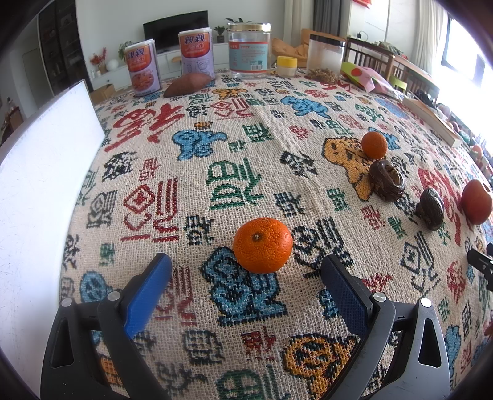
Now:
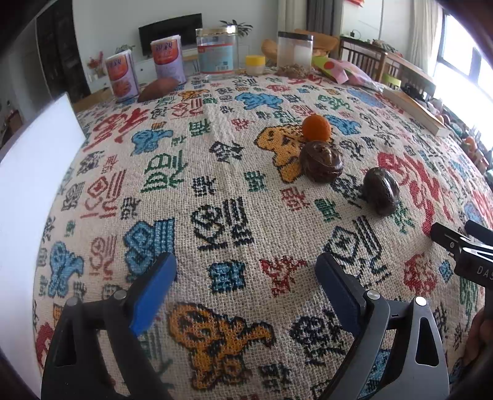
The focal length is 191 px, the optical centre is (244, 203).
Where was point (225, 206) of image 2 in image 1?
[319, 228]
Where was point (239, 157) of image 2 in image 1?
[315, 171]
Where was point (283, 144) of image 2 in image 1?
[349, 159]
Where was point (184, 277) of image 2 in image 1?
[295, 309]
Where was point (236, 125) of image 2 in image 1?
[296, 133]
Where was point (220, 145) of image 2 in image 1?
[290, 156]
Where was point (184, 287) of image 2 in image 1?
[298, 320]
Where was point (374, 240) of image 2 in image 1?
[429, 252]
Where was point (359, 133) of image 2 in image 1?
[400, 147]
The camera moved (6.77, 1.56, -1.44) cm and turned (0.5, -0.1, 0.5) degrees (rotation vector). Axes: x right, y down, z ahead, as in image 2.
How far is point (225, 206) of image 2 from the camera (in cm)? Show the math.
Same point in image 1: (319, 228)
Lens distortion: too large to triangulate
Depth by eye ≈ 14.1 cm
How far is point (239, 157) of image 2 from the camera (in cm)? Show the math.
Same point in image 1: (315, 171)
Lens distortion: small
With the camera's turn undone = (315, 171) rotated by (-0.5, 0.1, -0.5) degrees = (315, 172)
Shift in x = 315 − 239 = 76 px
Pixels from centre = 315 − 244 = 71 px
Depth = (focal length × move right − pixels from centre × move ahead) ÷ shift = (191 × 6.77 − 71 × (-1.44)) ÷ 76 = (1293.07 − (-102.24)) ÷ 76 = 1395.31 ÷ 76 = 18.4 cm
